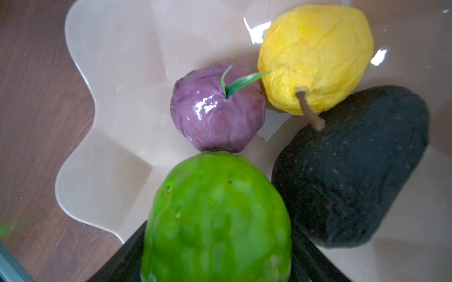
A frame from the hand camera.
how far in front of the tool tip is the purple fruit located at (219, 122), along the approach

1.8 cm along the approach axis.

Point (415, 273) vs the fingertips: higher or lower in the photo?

In the photo, point (415, 273) appears lower than the fingertips.

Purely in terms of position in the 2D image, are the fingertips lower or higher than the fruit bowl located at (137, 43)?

In the 2D image, the fingertips appear lower than the fruit bowl located at (137, 43).

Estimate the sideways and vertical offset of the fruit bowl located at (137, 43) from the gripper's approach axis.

It's 5.4 cm to the left and 9.2 cm up in the gripper's frame.

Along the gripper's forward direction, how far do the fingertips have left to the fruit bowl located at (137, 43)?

Approximately 6.7 cm.

